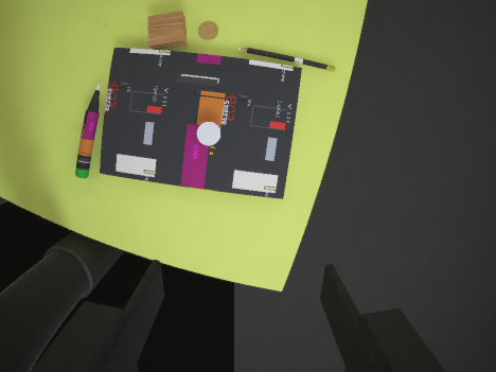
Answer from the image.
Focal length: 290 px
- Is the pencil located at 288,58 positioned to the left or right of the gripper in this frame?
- Right for the pencil located at 288,58.
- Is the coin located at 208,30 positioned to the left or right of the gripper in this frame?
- Left for the coin located at 208,30.
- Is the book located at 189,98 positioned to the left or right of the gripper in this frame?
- Left for the book located at 189,98.
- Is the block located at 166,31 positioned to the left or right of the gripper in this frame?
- Left for the block located at 166,31.
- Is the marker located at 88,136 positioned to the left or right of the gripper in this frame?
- Left for the marker located at 88,136.
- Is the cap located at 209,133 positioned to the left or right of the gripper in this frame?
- Left for the cap located at 209,133.
